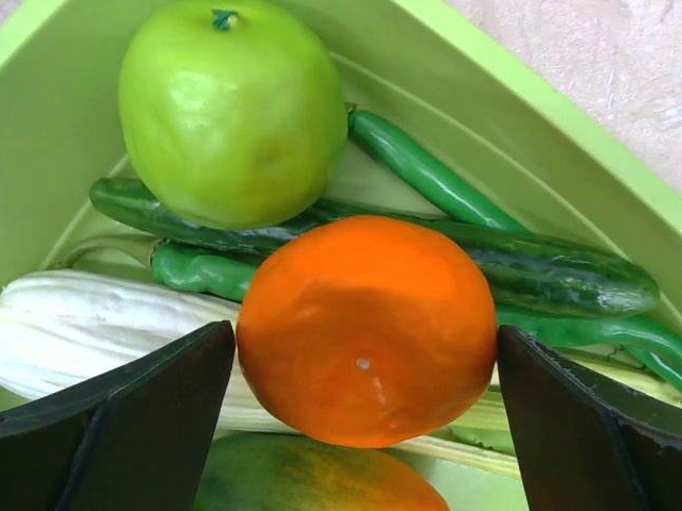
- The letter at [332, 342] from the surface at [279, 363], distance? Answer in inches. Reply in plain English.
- I don't see any letter in this image.
- Checking: how far is the surface at [524, 85] from the surface at [172, 465]? Answer in inches. Reply in plain English.
- roughly 5.3 inches
- Distance of the surface at [366, 361] from the lens? Answer in inches. Reply in plain English.
- It's roughly 5.1 inches from the lens.
- Distance of the green apple at [231, 112] from the lens? Answer in inches. Reply in plain English.
- Somewhere near 5.6 inches.
